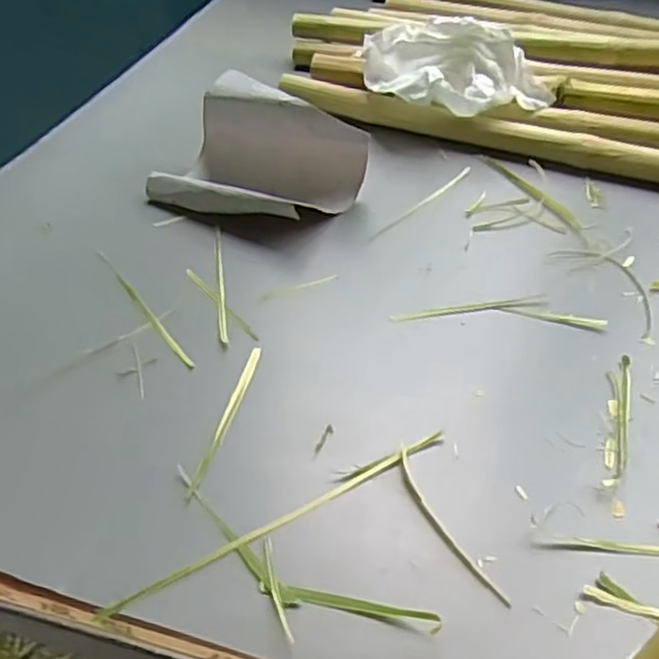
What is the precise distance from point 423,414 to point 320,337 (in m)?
0.068

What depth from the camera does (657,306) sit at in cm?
36.3

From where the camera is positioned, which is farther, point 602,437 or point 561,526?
point 602,437

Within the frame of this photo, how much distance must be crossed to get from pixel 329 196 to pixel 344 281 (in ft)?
0.249

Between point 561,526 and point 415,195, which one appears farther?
point 415,195

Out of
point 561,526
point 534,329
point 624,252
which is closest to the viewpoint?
point 561,526

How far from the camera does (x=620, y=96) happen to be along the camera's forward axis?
474mm

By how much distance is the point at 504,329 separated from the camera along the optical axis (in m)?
0.355

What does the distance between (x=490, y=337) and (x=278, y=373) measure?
10.7 centimetres

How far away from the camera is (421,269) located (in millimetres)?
393

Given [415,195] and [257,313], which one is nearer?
[257,313]

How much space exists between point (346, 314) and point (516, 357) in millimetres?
88

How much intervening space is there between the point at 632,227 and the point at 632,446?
0.163 metres

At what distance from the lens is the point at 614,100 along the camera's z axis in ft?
1.556

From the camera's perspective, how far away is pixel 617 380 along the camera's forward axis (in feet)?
1.075

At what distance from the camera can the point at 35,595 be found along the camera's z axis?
0.886 ft

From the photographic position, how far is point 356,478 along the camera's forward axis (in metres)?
0.292

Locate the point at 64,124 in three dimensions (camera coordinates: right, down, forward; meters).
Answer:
(-0.195, -0.150, 0.518)

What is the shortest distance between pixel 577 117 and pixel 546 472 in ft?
0.930

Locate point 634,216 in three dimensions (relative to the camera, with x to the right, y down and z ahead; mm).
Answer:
(181, -67, 417)

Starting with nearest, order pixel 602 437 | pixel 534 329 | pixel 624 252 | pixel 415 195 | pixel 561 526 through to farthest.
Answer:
pixel 561 526
pixel 602 437
pixel 534 329
pixel 624 252
pixel 415 195

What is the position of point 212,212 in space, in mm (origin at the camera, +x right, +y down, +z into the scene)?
(-71, -71, 426)

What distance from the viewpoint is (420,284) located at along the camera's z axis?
38.4 cm
